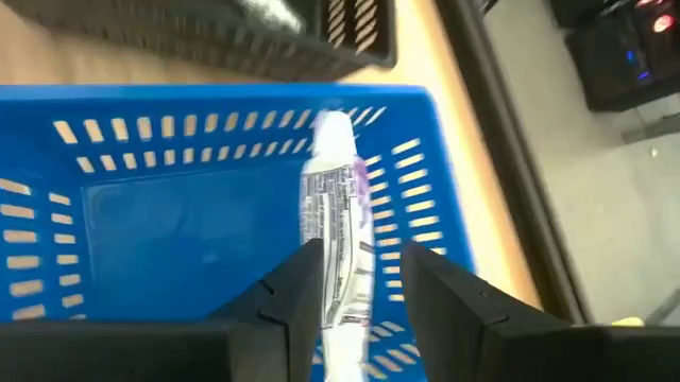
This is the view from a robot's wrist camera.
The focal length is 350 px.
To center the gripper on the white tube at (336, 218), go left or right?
I'm going with left.
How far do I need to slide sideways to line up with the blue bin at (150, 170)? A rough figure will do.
Estimate: 8 cm left.
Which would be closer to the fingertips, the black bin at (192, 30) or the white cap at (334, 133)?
It's the white cap that's closer.
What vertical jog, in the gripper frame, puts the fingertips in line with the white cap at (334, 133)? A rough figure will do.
Shift 3 cm up.
